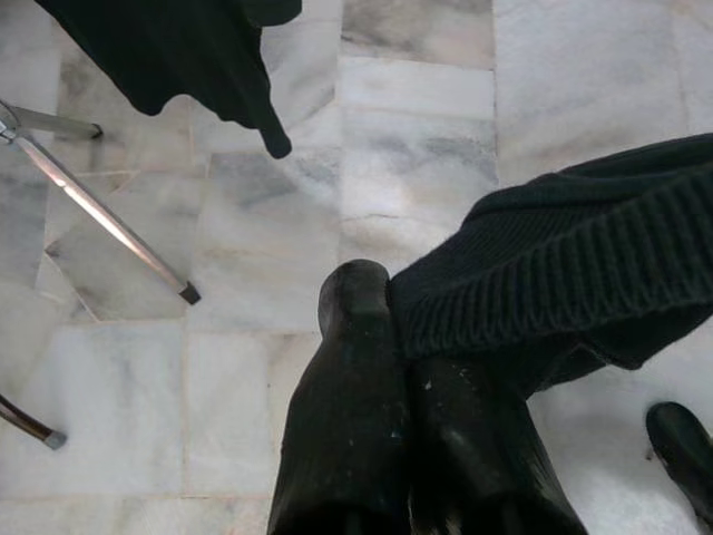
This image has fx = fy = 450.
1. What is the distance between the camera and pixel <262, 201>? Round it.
approximately 32 in
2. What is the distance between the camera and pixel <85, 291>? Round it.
approximately 32 in
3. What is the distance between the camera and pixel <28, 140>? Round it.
approximately 23 in
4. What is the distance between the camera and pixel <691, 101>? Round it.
approximately 30 in
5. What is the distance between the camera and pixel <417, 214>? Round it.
approximately 30 in
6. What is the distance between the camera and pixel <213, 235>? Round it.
approximately 32 in
